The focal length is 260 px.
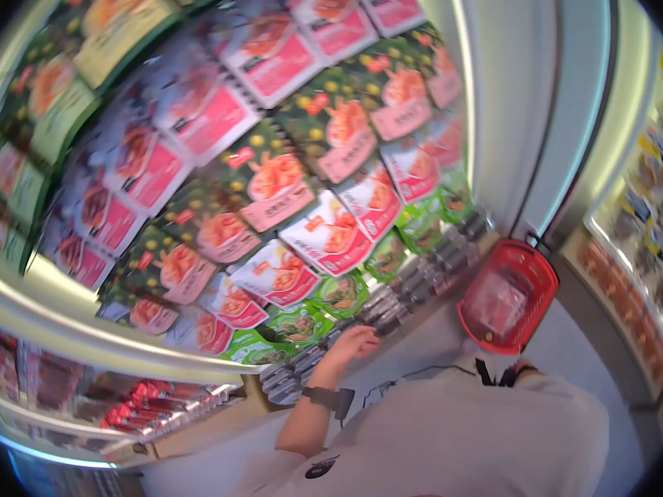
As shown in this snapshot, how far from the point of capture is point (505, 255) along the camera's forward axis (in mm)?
990

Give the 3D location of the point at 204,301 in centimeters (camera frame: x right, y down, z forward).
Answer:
(-38.1, 16.1, 69.0)

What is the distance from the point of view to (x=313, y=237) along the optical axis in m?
0.66

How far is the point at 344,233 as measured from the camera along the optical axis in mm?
684

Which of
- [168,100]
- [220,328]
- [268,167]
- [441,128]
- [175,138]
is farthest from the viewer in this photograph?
[220,328]

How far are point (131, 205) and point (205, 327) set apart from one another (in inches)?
19.10

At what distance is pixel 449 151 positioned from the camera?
742 mm

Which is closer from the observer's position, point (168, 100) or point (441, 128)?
point (168, 100)

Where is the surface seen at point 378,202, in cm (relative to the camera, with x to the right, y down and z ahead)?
(13.0, -12.7, 69.3)

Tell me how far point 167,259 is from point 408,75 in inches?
27.51

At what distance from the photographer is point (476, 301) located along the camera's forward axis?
1.06 metres

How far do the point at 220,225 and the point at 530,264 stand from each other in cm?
131.9

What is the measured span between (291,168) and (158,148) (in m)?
0.28

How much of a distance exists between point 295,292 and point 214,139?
1.663 ft

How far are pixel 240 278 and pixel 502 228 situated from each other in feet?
3.94

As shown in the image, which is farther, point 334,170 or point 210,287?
point 210,287

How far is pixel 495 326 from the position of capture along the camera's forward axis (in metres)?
1.05

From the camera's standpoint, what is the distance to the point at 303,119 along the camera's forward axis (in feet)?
1.46

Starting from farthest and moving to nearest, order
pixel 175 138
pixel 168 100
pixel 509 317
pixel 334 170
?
pixel 509 317 → pixel 334 170 → pixel 175 138 → pixel 168 100

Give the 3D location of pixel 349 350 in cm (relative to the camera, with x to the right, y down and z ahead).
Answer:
(3.8, 21.8, 51.5)

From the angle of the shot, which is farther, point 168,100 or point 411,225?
point 411,225

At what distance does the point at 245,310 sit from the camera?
0.77 m

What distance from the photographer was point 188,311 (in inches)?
26.99
